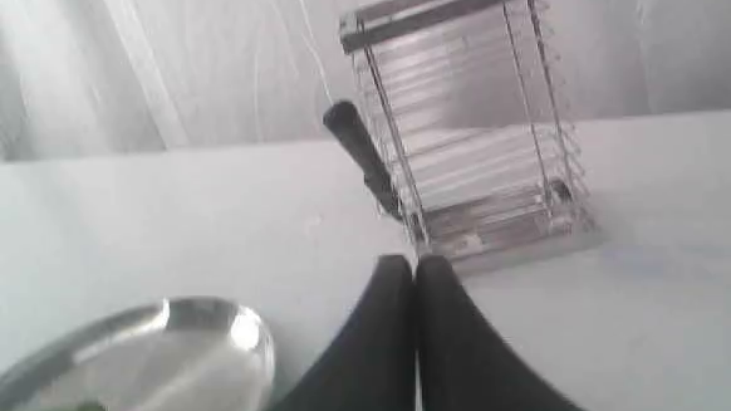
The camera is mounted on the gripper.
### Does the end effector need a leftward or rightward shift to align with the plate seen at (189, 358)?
To line up with the plate seen at (189, 358), the gripper must shift left.

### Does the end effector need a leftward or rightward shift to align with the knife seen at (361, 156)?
To line up with the knife seen at (361, 156), the gripper must shift left.

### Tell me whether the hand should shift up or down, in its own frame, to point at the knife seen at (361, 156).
In the tool frame, pointing straight at the knife seen at (361, 156) requires the gripper to move down.

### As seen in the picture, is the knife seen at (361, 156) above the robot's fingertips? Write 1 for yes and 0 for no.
1.

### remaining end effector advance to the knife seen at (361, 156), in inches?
The gripper's remaining advance to be level with the knife seen at (361, 156) is 13.5 in.

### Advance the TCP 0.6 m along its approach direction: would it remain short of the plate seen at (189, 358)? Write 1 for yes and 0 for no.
0

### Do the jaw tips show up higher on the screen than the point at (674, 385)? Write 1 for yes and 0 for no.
1.

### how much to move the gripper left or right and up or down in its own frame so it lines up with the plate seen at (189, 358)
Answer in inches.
To center the plate seen at (189, 358) on the tool axis, the gripper moves 6.3 in to the left and 9.9 in down.

